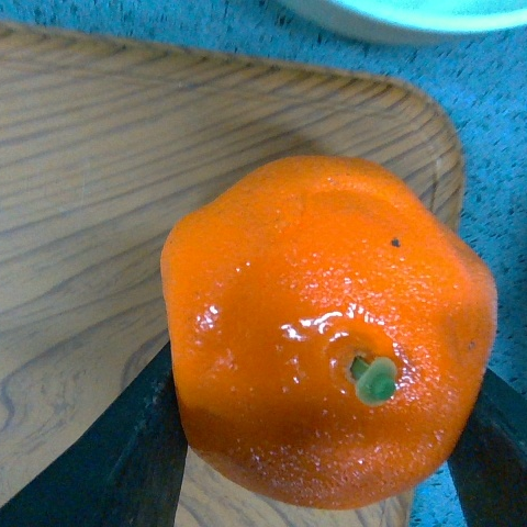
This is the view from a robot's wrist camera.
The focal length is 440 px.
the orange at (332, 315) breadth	5.7 centimeters
